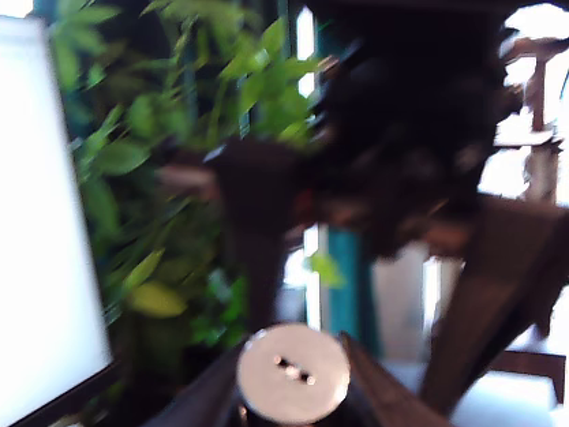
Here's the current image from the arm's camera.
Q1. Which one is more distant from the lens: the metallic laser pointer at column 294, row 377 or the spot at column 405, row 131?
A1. spot at column 405, row 131

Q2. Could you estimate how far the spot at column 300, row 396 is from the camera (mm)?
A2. 89

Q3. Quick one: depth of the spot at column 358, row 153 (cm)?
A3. 21.1

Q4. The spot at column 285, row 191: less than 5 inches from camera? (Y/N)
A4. N.

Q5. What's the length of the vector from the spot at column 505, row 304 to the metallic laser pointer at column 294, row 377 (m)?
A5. 0.099

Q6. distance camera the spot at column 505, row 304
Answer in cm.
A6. 17.0

